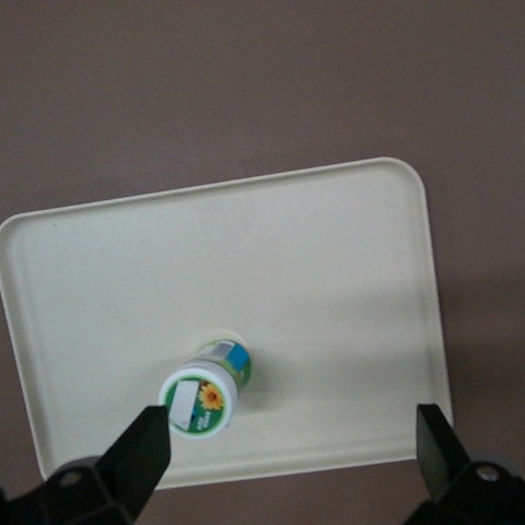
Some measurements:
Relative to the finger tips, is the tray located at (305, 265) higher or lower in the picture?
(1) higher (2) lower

(1)

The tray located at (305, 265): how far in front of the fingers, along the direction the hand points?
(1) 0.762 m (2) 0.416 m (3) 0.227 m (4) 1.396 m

(3)

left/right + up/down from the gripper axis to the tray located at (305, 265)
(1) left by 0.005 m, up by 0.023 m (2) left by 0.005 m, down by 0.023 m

(1)

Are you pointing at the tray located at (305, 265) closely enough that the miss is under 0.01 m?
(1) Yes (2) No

(2)

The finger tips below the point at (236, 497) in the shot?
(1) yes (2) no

(2)

